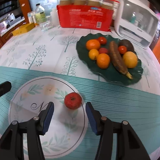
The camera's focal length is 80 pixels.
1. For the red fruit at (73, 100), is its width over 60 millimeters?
Nope.
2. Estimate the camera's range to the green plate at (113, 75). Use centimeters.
17.2 centimeters.
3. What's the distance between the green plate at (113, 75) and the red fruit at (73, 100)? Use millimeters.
122 millimeters.
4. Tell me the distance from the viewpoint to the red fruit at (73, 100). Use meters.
0.134 meters.
